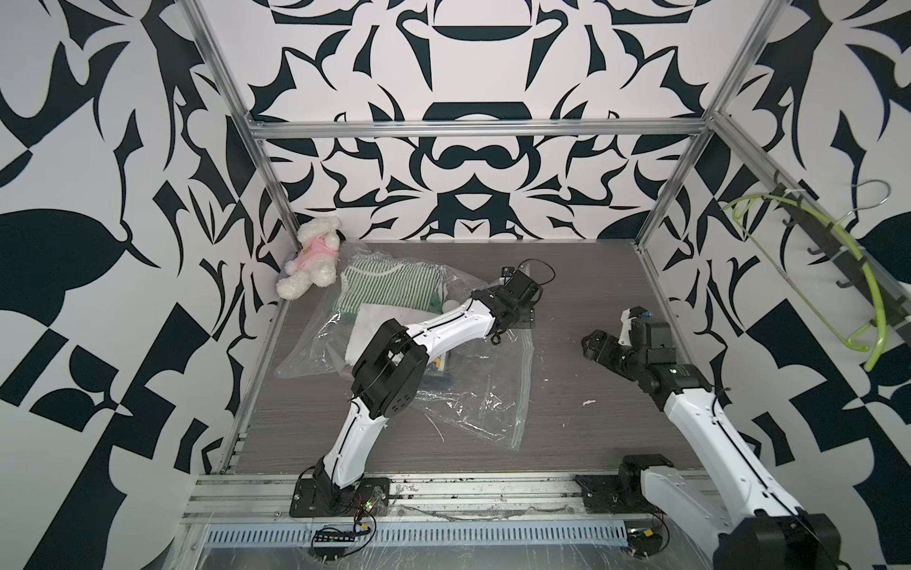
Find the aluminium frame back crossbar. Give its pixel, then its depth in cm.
(331, 127), 95.6 cm
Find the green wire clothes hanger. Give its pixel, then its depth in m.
(877, 360), 0.535 m
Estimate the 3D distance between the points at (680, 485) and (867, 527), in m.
0.307
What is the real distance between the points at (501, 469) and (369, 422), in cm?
38.8
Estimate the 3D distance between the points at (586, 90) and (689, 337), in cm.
74.0
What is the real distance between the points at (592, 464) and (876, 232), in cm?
65.6
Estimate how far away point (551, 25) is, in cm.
78.3
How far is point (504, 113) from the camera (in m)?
0.935
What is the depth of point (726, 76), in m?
0.859
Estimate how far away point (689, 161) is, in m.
1.015
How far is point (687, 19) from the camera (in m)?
0.777
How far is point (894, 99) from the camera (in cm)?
55.9
